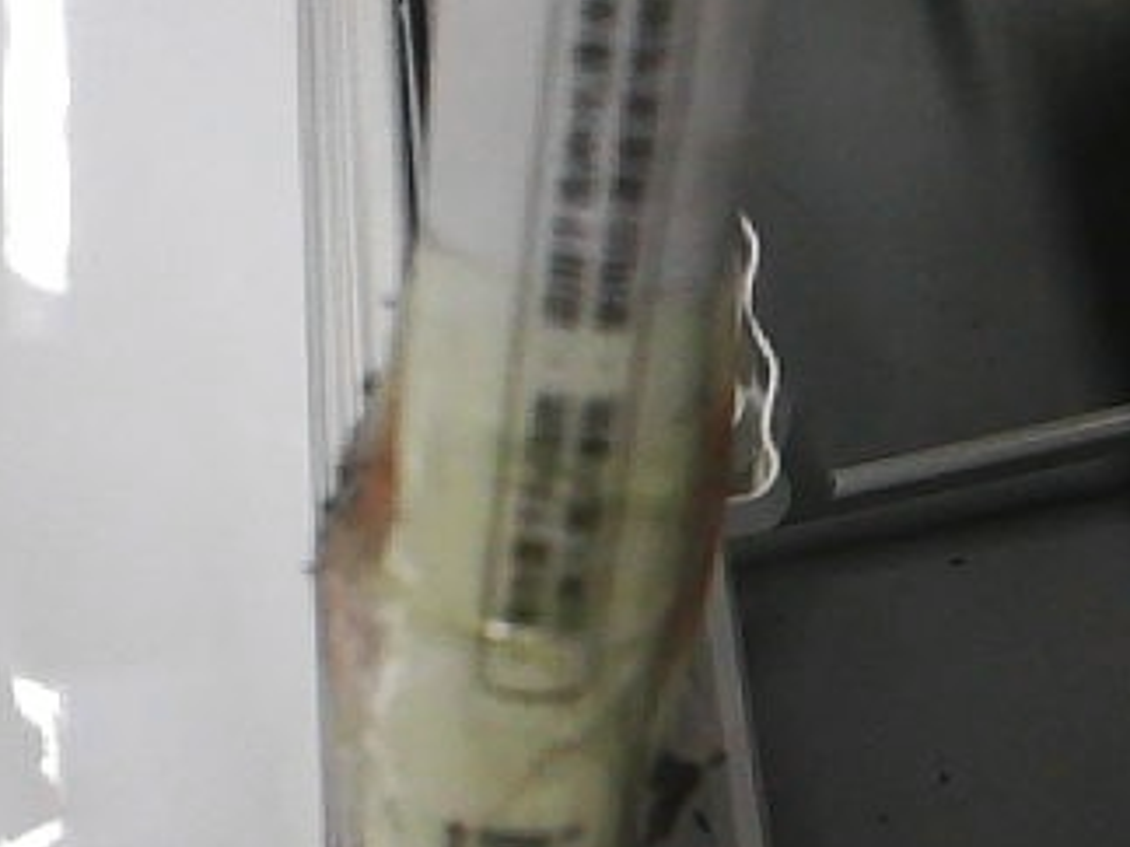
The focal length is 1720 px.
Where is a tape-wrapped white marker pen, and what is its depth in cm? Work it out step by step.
Location: (519, 547)
Endpoints: (332, 526), (704, 591)
Size in the image = √((704 - 332)² + (591 - 526)²) = 378 px
Physical size ≈ 1.9 cm
Distance = focal length × physical size / size in the image = 1720 × 1.9 / 378 = 8.6 cm
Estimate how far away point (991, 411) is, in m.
1.096
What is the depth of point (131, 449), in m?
0.273
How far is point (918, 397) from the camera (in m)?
1.114
